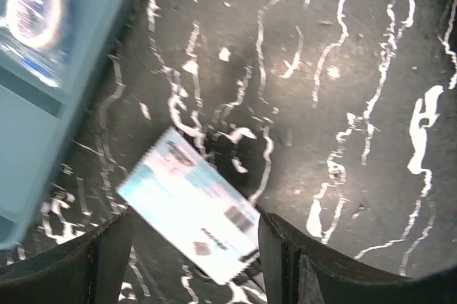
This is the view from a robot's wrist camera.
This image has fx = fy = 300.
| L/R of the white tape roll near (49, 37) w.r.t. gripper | Left. |
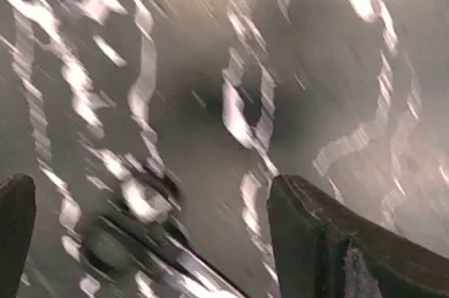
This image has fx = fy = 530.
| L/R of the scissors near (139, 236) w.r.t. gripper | Left. |
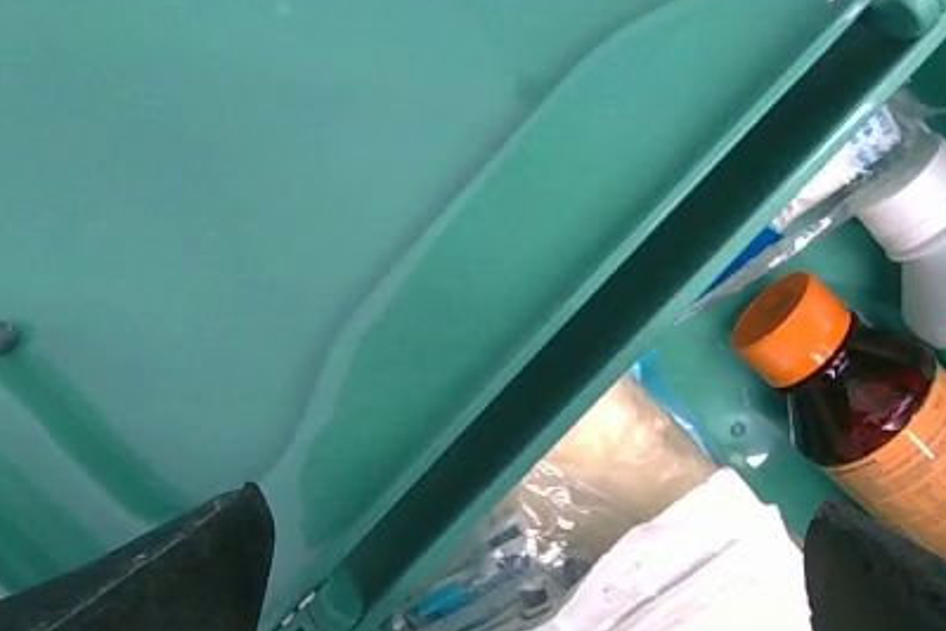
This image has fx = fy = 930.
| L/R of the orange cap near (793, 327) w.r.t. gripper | Right. |
